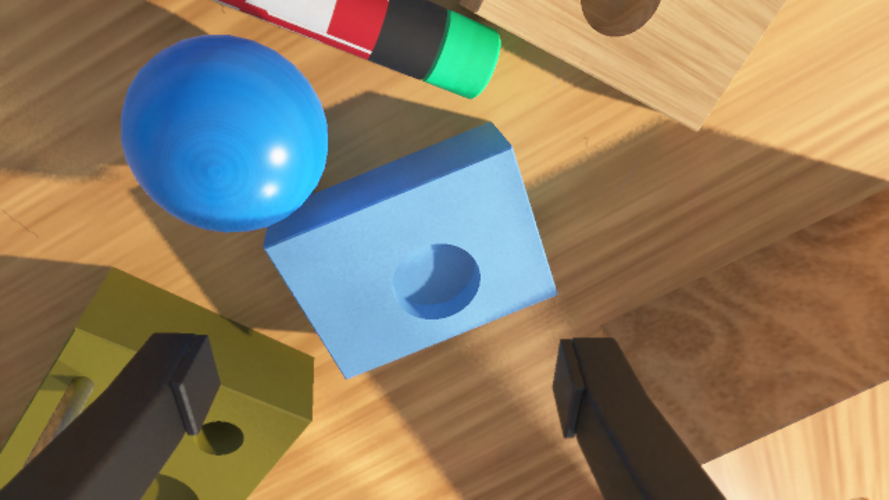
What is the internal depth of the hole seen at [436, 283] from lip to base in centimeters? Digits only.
0.7
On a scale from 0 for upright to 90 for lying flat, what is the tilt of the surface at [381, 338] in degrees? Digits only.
90
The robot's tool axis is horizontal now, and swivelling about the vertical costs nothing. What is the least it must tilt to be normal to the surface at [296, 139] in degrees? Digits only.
41
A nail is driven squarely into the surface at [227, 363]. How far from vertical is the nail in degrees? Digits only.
90
